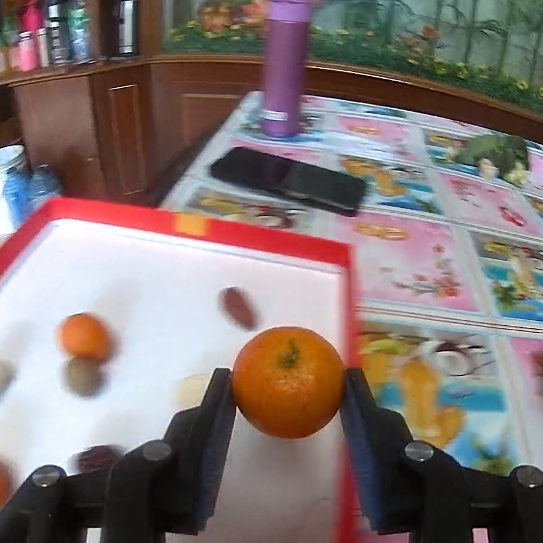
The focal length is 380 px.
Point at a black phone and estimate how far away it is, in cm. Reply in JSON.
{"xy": [313, 186], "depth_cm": 38.8}
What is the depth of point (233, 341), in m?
0.232
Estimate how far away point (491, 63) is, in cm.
113.7
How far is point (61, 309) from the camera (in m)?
0.226
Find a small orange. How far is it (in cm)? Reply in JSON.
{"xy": [286, 372], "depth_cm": 10.1}
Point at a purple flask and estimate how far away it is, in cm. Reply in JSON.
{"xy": [289, 8], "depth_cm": 39.7}
